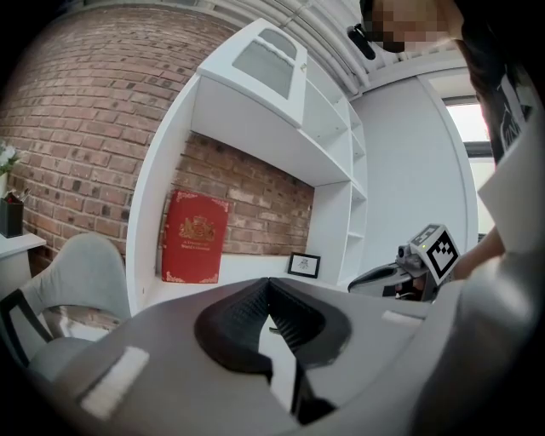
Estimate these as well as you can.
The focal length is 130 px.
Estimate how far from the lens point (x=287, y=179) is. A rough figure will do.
73 cm
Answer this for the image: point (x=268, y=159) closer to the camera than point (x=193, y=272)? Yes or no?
no
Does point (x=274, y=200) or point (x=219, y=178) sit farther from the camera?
point (x=274, y=200)
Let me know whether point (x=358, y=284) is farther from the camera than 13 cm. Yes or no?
yes
